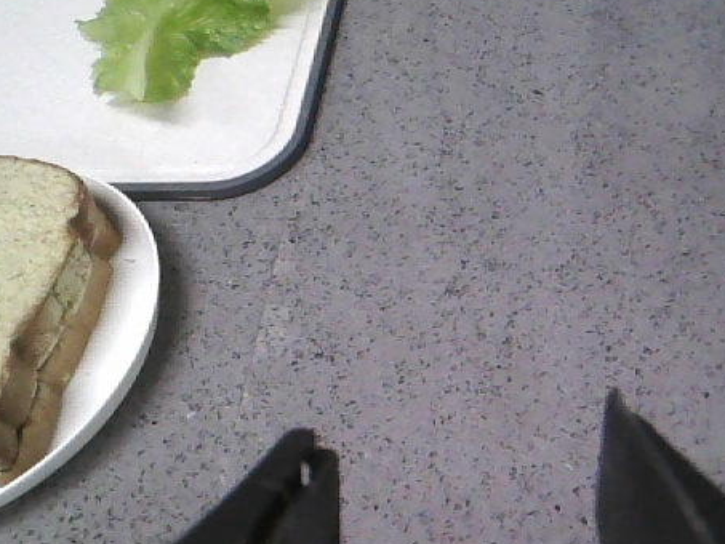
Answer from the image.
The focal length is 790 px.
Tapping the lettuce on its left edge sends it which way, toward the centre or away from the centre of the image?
Toward the centre
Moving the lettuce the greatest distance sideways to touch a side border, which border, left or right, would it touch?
Right
